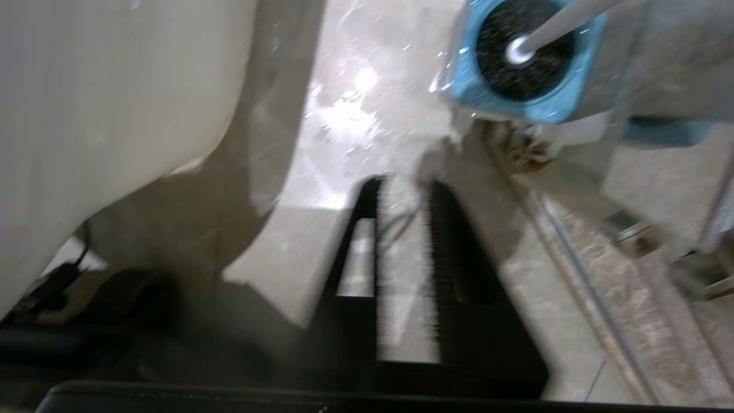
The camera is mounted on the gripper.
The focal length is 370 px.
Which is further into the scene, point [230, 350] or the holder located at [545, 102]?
point [230, 350]
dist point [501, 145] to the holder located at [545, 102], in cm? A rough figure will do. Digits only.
15
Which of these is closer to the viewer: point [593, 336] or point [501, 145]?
point [501, 145]
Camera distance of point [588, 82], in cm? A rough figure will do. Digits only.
29
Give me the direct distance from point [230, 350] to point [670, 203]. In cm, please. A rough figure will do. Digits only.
63
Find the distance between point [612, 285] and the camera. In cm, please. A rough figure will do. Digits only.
50
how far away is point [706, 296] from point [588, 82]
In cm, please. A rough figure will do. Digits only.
18
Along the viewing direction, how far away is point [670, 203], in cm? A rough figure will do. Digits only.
44
